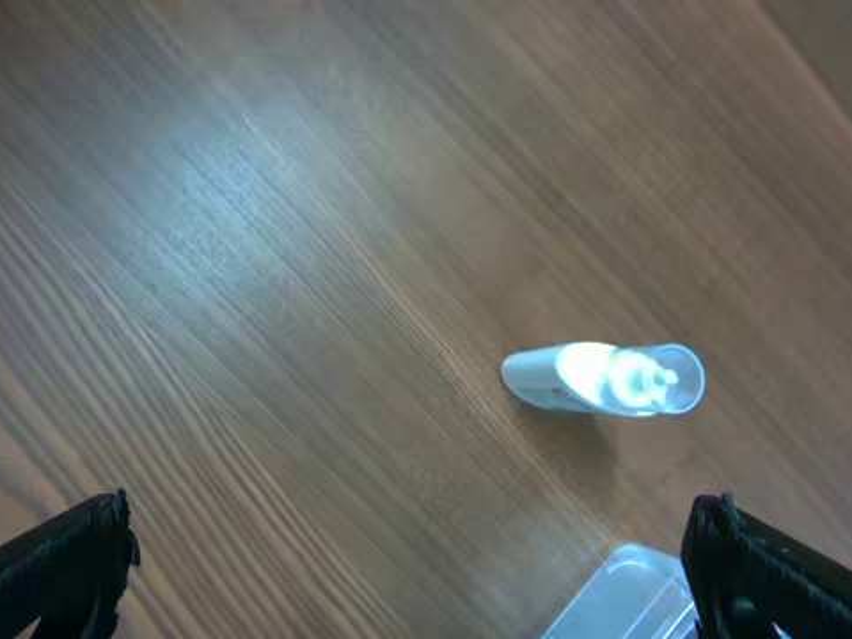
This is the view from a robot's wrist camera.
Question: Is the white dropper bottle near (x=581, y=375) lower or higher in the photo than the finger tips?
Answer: higher

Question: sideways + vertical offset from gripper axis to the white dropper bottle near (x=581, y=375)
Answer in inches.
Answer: right by 3.3 in / down by 3.0 in

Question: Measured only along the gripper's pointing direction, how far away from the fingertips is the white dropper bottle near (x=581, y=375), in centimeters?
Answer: around 17.1 cm

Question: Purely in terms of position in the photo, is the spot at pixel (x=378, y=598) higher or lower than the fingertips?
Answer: lower

